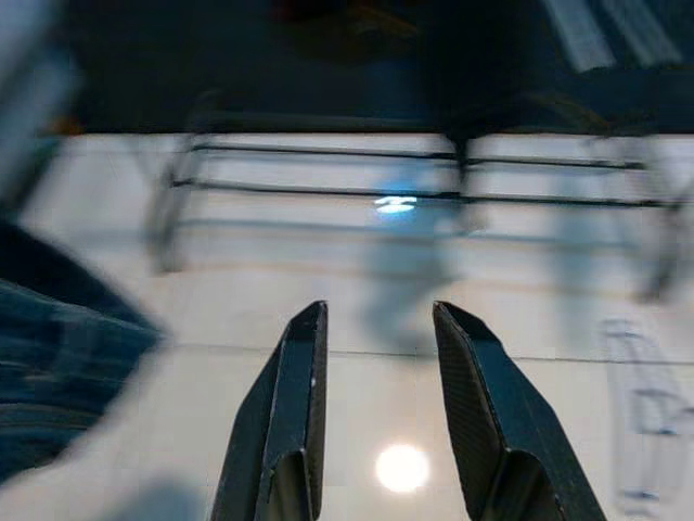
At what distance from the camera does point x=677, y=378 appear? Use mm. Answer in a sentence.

The distance from the camera to point x=677, y=378 is 733 millimetres.

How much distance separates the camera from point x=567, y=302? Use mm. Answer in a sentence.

Point x=567, y=302 sits 821 millimetres from the camera.

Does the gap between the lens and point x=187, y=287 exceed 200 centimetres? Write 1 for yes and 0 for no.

0

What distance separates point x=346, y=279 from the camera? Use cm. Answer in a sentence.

From where the picture was taken, point x=346, y=279 is about 86.2 centimetres away.

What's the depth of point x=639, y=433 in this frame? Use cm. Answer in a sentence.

Point x=639, y=433 is at a depth of 68.2 centimetres.

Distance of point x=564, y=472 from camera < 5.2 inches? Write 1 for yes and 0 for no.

1

